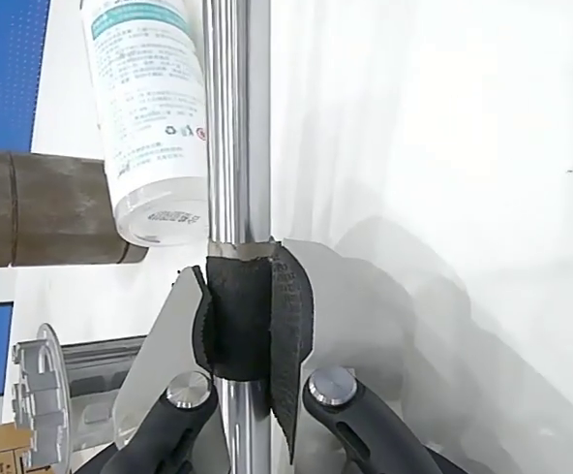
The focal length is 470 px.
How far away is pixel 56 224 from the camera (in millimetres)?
206

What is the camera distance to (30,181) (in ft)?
0.654

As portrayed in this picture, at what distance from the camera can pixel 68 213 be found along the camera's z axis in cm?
20.8

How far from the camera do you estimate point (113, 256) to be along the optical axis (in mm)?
233

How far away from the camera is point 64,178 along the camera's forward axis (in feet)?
0.681
